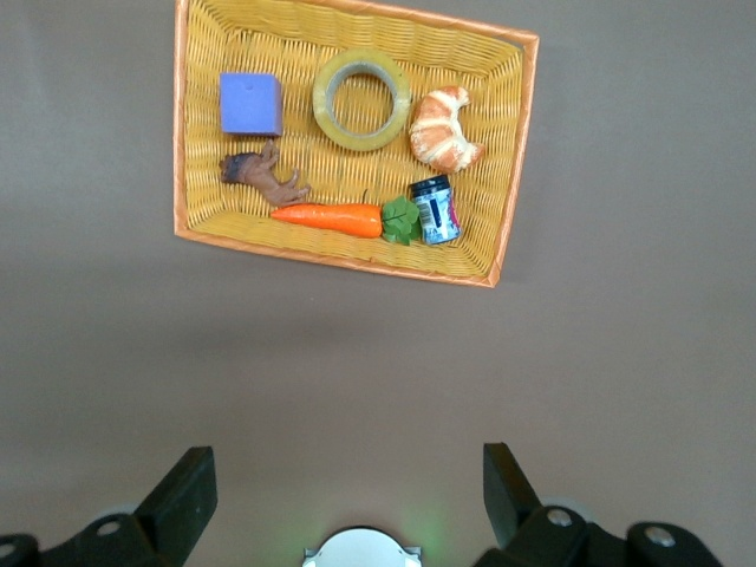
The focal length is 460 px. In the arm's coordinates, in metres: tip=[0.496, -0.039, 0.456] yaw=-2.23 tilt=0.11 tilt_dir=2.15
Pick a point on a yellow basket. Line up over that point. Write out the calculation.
Yellow basket: pixel (353, 262)
Spot straight below the gripper: (379, 265)
Error right in the image ≈ -0.031 m
Error up in the image ≈ 0.004 m
Image right, in the arm's axes = (cos(yaw), sin(yaw)) = (cos(-2.23), sin(-2.23)) = (-0.612, -0.790)
Image up, in the arm's axes = (-sin(yaw), cos(yaw)) = (0.790, -0.612)
Move = error right * image right + error up * image up = -0.031 * (-0.612, -0.790) + 0.004 * (0.790, -0.612) = (0.022, 0.022) m
New position = tip + move = (0.496, -0.039) + (0.022, 0.022) = (0.518, -0.017) m
Distance to move = sqrt(0.022^2 + 0.022^2) = 0.031 m
Lined up before moving (within 0.02 m)? 0.031 >= 0.02, so no
